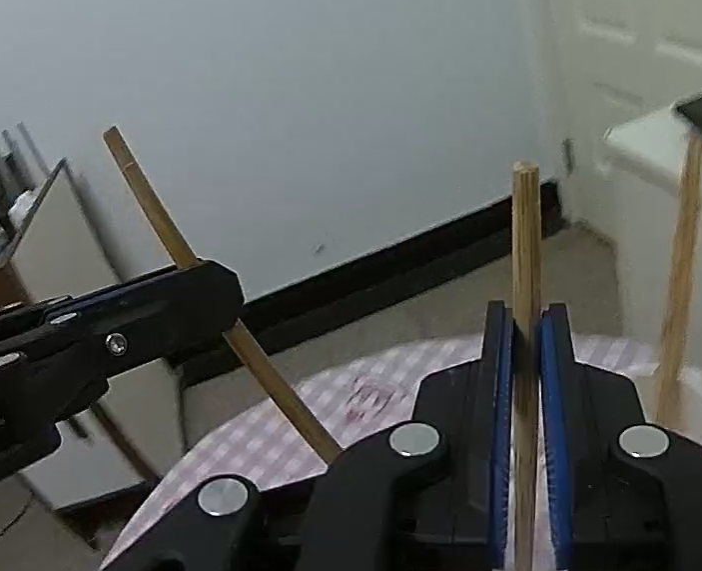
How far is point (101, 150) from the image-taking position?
1.532 m

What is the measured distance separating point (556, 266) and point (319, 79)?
85.0 centimetres

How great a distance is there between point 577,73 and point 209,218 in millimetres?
1082

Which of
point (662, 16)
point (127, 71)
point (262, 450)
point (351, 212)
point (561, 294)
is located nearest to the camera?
point (262, 450)

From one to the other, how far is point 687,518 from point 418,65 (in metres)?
1.663

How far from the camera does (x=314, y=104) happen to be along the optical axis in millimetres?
1599

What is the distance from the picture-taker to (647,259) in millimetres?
644

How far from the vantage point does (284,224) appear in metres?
1.752

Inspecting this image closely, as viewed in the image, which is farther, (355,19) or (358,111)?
(358,111)

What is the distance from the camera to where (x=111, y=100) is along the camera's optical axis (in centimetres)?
148.1

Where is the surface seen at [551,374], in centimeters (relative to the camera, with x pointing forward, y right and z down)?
(9.5, 3.1, 1.5)

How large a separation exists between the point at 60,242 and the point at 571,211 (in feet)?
4.862

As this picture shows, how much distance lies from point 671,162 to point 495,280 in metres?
1.212

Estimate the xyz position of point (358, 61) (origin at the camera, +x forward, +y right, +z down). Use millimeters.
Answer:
(1564, 7, -583)

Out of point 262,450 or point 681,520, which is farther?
point 262,450

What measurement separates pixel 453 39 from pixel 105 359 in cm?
163.2

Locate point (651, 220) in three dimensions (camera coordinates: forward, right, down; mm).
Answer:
(607, 321, -64)

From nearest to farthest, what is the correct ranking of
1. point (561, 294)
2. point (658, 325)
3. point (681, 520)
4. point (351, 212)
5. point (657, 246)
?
point (681, 520) → point (657, 246) → point (658, 325) → point (561, 294) → point (351, 212)

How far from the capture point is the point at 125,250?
1677 millimetres

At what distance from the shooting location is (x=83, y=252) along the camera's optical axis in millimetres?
1410

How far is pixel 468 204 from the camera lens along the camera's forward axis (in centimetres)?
185.1

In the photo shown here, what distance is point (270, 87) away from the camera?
1.552 meters

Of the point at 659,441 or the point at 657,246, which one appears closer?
the point at 659,441
